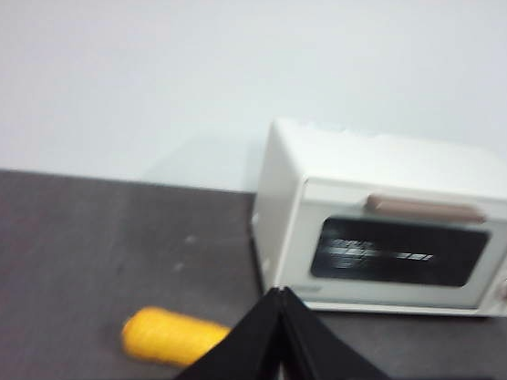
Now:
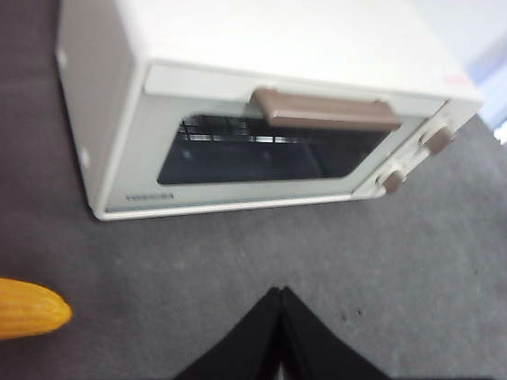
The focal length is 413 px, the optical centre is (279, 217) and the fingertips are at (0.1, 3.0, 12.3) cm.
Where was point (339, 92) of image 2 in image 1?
[432, 198]
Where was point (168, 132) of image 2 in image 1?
[316, 231]
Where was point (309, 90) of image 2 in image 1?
[408, 196]
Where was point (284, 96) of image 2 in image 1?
[389, 199]
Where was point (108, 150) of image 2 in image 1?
[279, 246]
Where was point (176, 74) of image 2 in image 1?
[321, 187]
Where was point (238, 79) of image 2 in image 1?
[359, 189]
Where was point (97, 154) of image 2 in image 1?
[273, 255]
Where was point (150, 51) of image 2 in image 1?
[306, 175]
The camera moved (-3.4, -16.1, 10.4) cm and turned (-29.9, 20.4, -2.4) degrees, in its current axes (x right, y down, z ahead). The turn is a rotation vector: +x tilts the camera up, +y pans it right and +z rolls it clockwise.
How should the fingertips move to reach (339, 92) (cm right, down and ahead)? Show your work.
In image 1: (432, 198)
Lens distortion: small
Without the rotation = (432, 198) rotated by (29.9, -20.4, 2.4) degrees = (293, -34)
Disparity in y = -34 - 92 = -126 px
Pixels from centre = -34 - 217 = -251 px
Depth = (focal length * move down - pixels from centre * move ahead) / disparity = (413 * (-16.1) - (-251) * 10.4) / (-126) = (-6649.3 - (-2610.4)) / (-126) = -4038.9 / (-126) = 32.1 cm
Right of the camera = (x - centre x) * depth / focal length = (339 - 279) * 32.1 / 413 = 4.7 cm
Down from the camera = (y - centre y) * depth / focal length = (92 - 217) * 32.1 / 413 = -9.7 cm
From the fingertips = (right, down, depth) - fingertips = (4.7, -9.7, 32.1) - (0.1, 3.0, 12.3) = (4.6, -12.7, 19.8) cm
Would the fingertips close on that exact spot? no
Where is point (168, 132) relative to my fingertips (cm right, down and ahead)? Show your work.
In image 1: (316, 231)
Lens distortion: small
Without the rotation = (316, 231) rotated by (29.9, -20.4, 2.4) degrees = (162, -10)
Disparity in y = -10 - 132 = -142 px
Pixels from centre = -10 - 217 = -227 px
Depth = (focal length * move down - pixels from centre * move ahead) / disparity = (413 * (-16.1) - (-227) * 10.4) / (-142) = (-6649.3 - (-2360.8)) / (-142) = -4288.5 / (-142) = 30.2 cm
Right of the camera = (x - centre x) * depth / focal length = (168 - 279) * 30.2 / 413 = -8.1 cm
Down from the camera = (y - centre y) * depth / focal length = (132 - 217) * 30.2 / 413 = -6.2 cm
From the fingertips = (right, down, depth) - fingertips = (-8.1, -6.2, 30.2) - (0.1, 3.0, 12.3) = (-8.2, -9.2, 17.9) cm
Would the fingertips close on that exact spot? no
